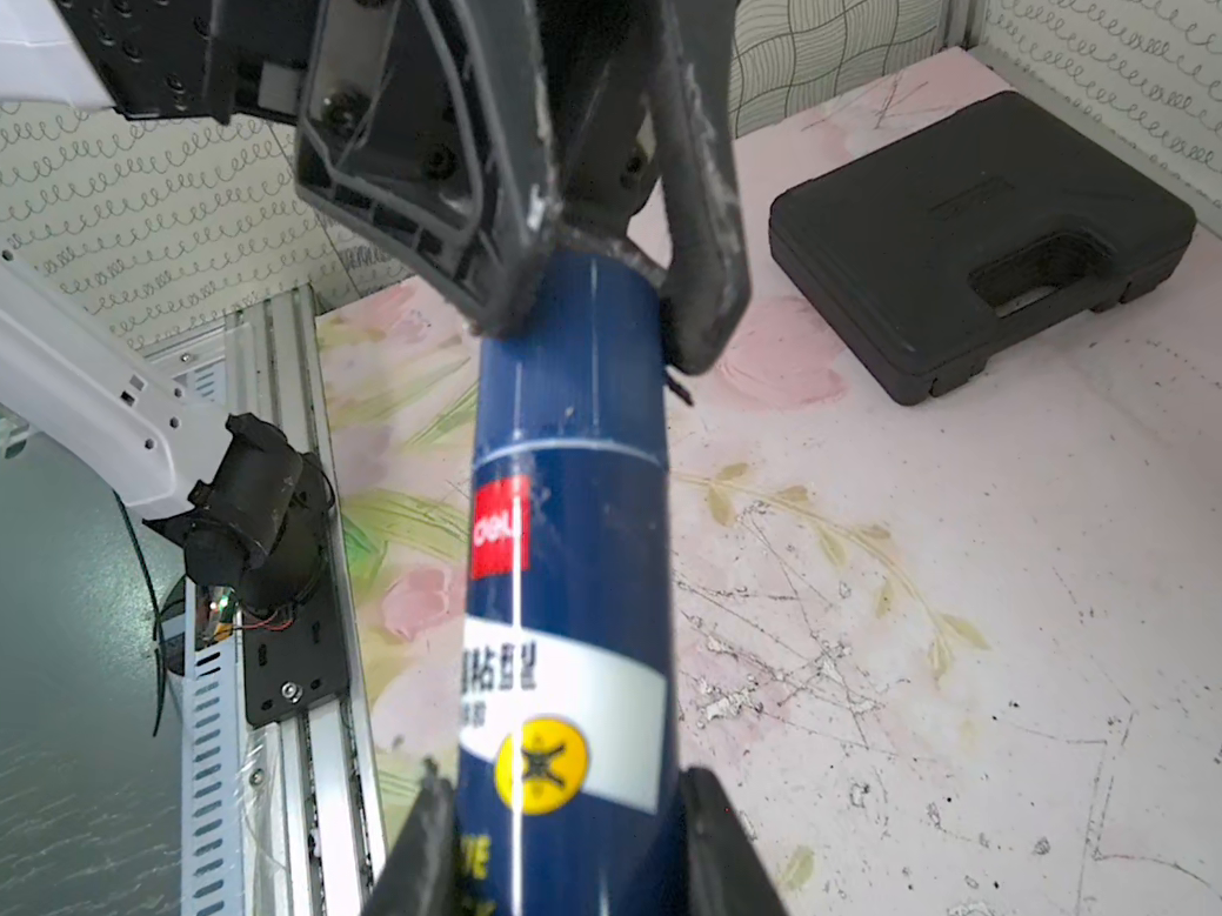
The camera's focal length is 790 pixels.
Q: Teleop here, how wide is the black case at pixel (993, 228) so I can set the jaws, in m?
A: 0.239 m.
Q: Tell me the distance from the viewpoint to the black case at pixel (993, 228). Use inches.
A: 22.4 in.
